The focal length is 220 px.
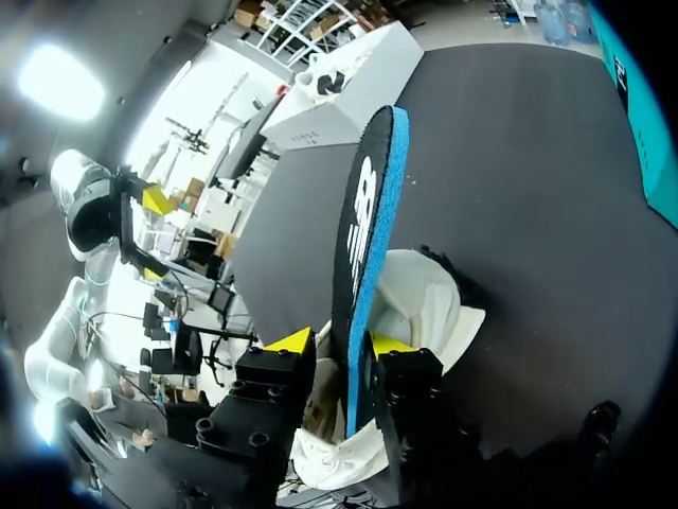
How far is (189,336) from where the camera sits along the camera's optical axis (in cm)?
216.7

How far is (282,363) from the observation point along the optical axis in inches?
2.98

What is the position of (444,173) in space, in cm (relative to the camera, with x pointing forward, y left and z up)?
(23.0, -12.0, 8.9)

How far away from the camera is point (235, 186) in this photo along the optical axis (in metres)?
3.30

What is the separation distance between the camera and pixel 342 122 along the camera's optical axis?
12.55 inches

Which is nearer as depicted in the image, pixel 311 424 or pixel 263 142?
pixel 311 424

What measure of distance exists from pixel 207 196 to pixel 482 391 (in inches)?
153.05

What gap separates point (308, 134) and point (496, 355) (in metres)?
0.48

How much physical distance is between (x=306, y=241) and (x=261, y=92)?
4789 mm

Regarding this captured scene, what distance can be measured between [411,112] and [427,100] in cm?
3.7

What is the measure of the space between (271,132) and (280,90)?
15.207ft

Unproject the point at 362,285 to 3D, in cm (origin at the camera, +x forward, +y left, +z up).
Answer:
(8.3, -0.8, -1.3)

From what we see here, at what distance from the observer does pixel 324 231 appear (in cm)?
35.0

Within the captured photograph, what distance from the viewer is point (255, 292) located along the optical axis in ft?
1.51

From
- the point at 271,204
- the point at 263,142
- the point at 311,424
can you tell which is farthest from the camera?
the point at 263,142

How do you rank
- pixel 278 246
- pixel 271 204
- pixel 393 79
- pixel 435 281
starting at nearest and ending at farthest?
1. pixel 435 281
2. pixel 393 79
3. pixel 278 246
4. pixel 271 204

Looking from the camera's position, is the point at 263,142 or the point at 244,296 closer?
the point at 244,296

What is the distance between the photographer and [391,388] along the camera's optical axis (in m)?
0.07

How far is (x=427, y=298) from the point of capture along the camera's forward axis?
4.61 inches

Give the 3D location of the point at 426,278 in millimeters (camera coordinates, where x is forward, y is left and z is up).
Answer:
(123, -49, -16)

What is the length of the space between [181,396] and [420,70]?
487.4cm

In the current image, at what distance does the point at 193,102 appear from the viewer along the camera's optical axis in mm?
2847

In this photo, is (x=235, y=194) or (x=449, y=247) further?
(x=235, y=194)
